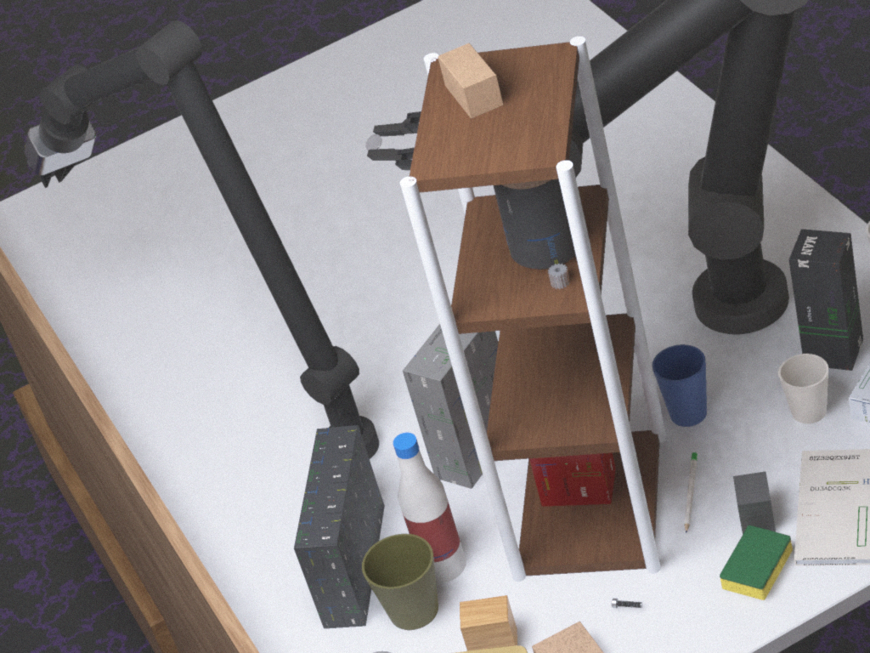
1. How far from the sponge seen at (756, 562) is the spot at pixel (205, 33), in feet?
approx. 9.6 ft
2. please estimate depth for the sponge seen at (756, 562)
Measure in feet.
approx. 9.0 ft
3. Measure the cup seen at (403, 579) to the spot at pixel (138, 25), straight line. Measure in feet.
approx. 9.4 ft
4. Where along the depth axis is the pencil seen at (690, 491), counting from the camera, in feet?
approx. 9.5 ft
5. The spot at pixel (460, 320) or the spot at pixel (138, 25), farther from camera?
the spot at pixel (138, 25)
6. From where this photo was taken, how far away is the cup seen at (403, 579), in feet?
approx. 9.4 ft
